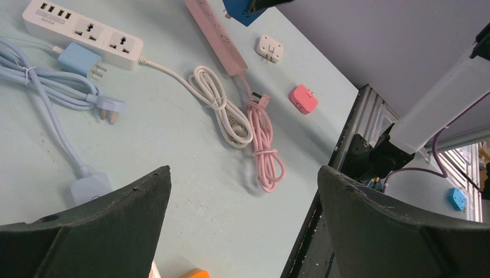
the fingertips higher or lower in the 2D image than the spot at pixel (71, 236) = higher
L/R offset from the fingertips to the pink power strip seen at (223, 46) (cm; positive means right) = -4.4
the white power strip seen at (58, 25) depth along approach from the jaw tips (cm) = 28.7
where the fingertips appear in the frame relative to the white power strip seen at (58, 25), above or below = below
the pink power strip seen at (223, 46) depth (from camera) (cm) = 50.2
